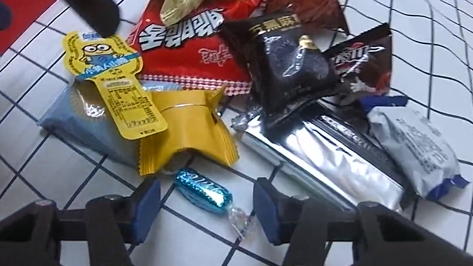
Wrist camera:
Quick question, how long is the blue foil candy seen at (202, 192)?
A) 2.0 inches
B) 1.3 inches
B
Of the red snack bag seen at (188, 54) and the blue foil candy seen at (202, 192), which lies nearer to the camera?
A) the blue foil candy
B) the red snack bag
A
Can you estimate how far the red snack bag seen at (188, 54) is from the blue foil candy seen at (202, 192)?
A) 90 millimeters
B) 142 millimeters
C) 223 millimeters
A
